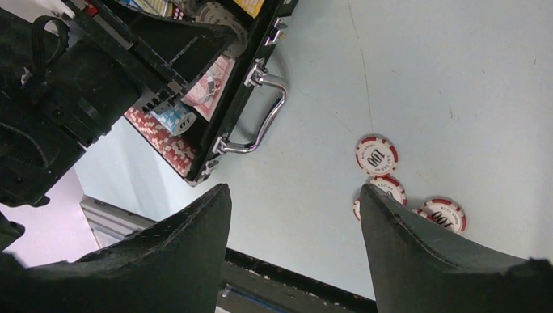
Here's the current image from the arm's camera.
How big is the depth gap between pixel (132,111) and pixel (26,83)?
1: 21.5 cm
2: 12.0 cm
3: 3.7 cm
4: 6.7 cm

1

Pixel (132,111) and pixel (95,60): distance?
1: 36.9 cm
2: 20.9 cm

2

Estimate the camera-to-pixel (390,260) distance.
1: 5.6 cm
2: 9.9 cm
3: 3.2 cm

2

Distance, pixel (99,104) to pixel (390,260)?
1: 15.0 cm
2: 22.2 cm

2

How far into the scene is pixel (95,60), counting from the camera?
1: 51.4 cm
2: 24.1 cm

2

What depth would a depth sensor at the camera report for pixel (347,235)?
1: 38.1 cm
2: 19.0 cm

1

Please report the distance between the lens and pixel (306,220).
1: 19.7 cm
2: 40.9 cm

2

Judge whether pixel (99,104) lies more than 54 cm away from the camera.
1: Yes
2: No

2

